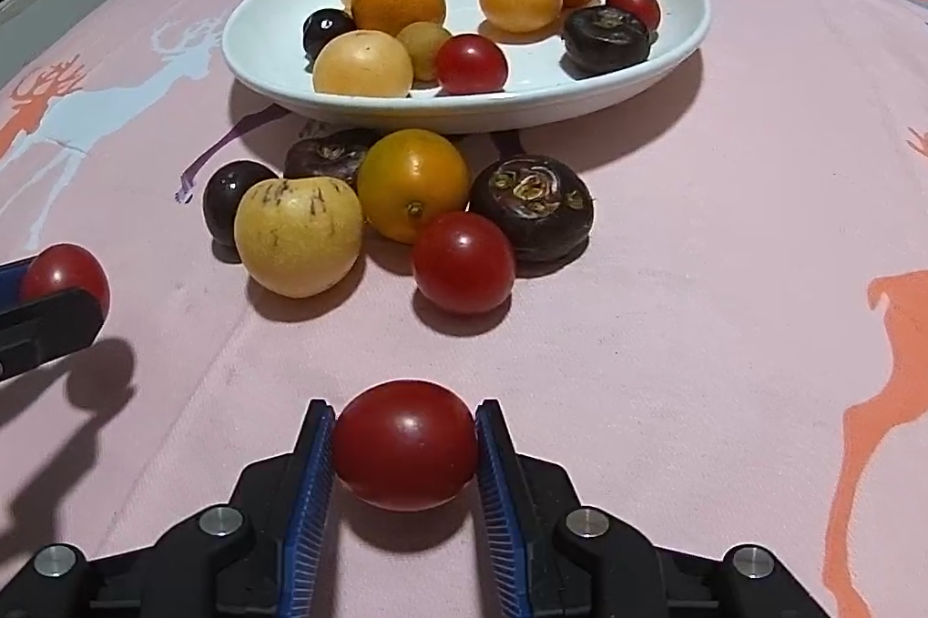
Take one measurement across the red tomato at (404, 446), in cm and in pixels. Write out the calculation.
Real size ≈ 2.8 cm
Opposite edges: (404, 379), (404, 511)
Size in the image = 511 − 379 = 132 px
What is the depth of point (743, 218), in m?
0.176
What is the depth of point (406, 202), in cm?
16.9
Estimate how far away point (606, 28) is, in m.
0.219
